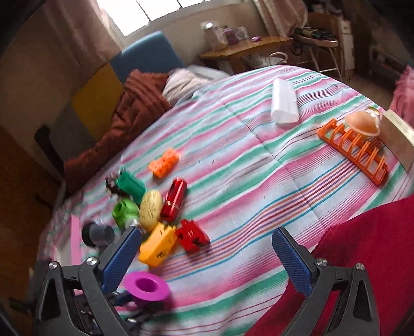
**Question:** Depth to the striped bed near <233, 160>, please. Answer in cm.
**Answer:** 25.6 cm

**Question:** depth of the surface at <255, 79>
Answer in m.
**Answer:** 0.393 m

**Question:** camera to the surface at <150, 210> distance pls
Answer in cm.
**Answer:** 23.8 cm

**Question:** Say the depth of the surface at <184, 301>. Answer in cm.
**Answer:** 15.4 cm

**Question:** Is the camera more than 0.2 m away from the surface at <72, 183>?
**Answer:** Yep

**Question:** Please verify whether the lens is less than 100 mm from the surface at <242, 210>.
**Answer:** Nope

